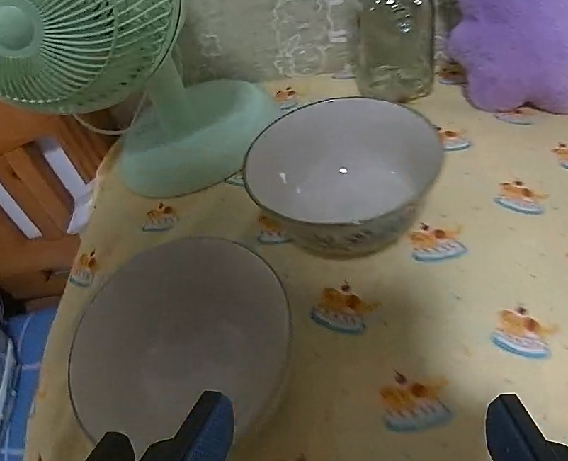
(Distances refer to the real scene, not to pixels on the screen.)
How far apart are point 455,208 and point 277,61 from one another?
28.5cm

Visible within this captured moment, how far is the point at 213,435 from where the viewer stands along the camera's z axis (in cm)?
9.7

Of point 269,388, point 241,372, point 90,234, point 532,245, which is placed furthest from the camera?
point 90,234

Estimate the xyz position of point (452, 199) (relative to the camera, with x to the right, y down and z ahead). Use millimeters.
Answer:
(126, -26, 312)

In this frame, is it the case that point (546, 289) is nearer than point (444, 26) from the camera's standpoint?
Yes

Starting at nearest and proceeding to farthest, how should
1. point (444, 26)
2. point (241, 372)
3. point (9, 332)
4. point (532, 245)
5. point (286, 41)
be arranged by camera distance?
point (241, 372)
point (532, 245)
point (444, 26)
point (286, 41)
point (9, 332)

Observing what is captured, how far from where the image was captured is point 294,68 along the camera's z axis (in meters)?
0.485

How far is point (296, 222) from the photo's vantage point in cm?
23.8

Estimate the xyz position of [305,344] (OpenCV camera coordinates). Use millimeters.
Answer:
(13, 70, 262)

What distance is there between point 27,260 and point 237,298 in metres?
0.706

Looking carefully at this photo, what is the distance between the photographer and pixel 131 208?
0.391 m

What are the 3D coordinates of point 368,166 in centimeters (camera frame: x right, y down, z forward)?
(6.0, -4.7, 30.8)

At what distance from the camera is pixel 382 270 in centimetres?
28.5

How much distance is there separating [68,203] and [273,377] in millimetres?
582

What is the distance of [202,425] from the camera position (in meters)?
0.094

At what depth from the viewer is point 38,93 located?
0.895 feet

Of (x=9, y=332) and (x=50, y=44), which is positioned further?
(x=9, y=332)

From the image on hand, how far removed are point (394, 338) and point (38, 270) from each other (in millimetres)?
756

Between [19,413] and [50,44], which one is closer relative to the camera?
[50,44]

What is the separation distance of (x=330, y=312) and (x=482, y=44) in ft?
0.899

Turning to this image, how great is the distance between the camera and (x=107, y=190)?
42.3 cm

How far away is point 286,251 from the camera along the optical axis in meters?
0.315

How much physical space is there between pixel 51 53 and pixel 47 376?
0.753ft
